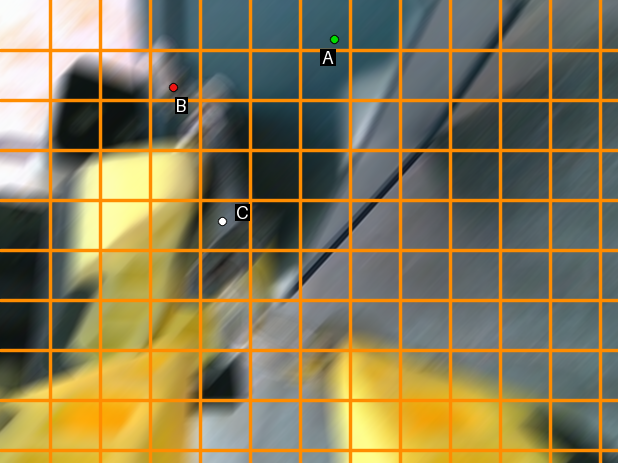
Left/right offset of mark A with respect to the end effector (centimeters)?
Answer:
Approximately 1.3 cm right.
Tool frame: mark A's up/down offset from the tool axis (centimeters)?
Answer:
Move 5.7 cm up.
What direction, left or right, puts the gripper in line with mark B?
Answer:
From what I can see, left.
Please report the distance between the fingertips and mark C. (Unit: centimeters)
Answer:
3.0 cm from the fingertips.
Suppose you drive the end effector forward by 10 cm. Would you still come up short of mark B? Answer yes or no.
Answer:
no
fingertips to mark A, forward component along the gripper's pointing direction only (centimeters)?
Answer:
Looks like 2.5 cm.
